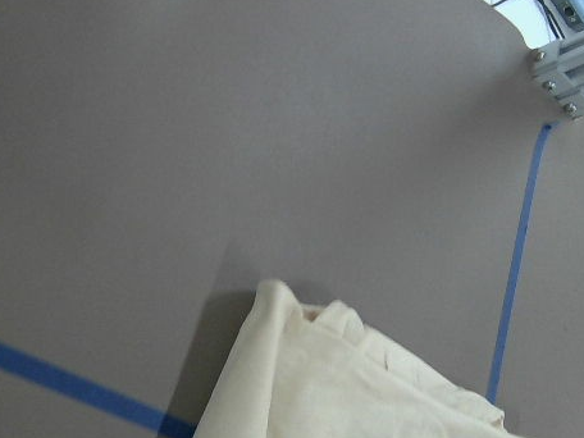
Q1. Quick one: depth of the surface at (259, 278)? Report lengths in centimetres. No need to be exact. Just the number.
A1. 32

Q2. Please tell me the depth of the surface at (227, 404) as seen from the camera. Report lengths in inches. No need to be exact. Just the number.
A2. 11

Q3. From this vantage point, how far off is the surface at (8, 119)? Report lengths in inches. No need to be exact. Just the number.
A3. 10

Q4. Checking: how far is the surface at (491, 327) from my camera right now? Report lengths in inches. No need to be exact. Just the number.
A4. 17

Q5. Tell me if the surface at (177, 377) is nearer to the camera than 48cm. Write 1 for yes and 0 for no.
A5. 1

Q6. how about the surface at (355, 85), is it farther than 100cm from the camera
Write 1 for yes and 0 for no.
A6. 0

